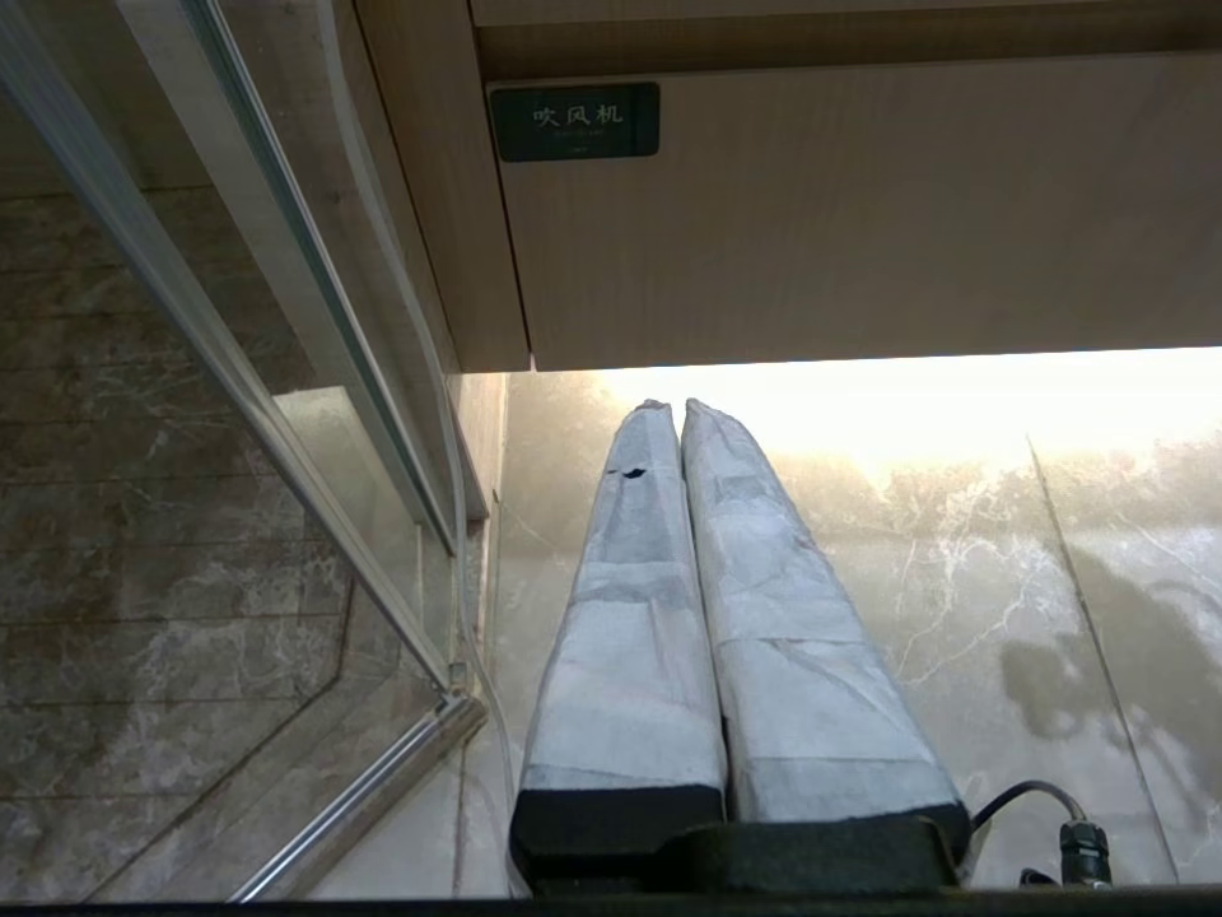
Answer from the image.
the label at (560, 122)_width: 40 mm
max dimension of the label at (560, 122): 93 mm
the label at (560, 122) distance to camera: 459 mm
